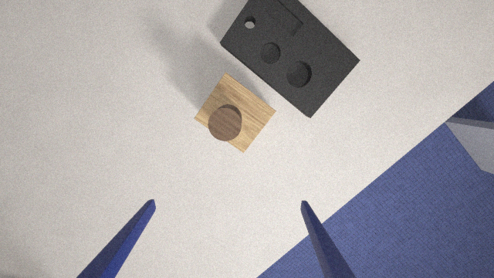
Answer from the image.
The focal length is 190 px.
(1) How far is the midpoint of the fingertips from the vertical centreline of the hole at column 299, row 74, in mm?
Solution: around 115 mm
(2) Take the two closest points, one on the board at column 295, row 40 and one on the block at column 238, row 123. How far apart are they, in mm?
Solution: around 22 mm
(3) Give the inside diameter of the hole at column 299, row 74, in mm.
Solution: around 33 mm
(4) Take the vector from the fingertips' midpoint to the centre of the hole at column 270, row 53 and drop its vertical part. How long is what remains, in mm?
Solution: around 116 mm
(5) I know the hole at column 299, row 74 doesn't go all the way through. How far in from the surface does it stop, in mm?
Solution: around 15 mm
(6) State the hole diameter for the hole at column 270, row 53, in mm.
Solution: around 25 mm
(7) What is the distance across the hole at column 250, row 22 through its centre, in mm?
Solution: around 14 mm
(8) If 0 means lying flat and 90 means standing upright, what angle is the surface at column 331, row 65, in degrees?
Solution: around 0°
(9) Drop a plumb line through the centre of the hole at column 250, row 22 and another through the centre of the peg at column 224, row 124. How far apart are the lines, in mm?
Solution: around 115 mm
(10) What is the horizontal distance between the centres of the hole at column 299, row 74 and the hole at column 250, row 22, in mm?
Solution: around 87 mm
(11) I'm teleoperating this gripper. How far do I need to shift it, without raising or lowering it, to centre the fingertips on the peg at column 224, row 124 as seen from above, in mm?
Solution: around 31 mm
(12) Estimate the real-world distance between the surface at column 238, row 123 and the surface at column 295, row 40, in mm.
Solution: around 133 mm
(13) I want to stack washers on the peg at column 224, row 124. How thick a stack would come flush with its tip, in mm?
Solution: around 44 mm
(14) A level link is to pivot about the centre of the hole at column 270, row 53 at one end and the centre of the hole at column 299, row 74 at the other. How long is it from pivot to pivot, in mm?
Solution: around 45 mm
